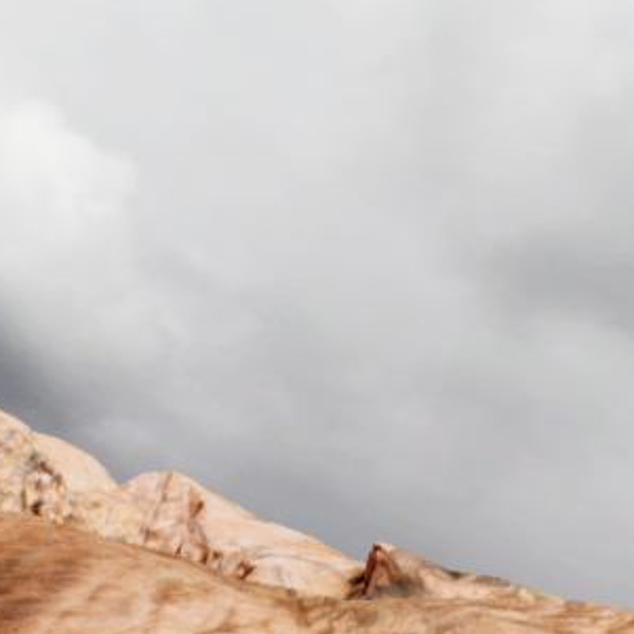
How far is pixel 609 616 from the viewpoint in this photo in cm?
803

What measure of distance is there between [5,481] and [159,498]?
18.1 m

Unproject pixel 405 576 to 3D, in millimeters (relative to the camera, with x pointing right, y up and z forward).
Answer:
(4815, -14447, 35781)

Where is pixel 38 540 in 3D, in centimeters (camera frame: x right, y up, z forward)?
(-291, -238, 681)

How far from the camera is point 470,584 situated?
3579 cm

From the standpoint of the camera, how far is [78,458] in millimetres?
55235

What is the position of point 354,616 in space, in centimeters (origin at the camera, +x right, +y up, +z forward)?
(50, -406, 868)

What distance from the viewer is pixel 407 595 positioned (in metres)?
34.8

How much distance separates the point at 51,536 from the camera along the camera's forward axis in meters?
7.00

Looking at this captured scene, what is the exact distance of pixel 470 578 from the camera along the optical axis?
36.4 m

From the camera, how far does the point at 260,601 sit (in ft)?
26.1

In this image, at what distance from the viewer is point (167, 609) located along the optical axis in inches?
232

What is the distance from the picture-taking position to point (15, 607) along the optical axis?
204 inches

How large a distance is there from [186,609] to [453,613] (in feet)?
11.3
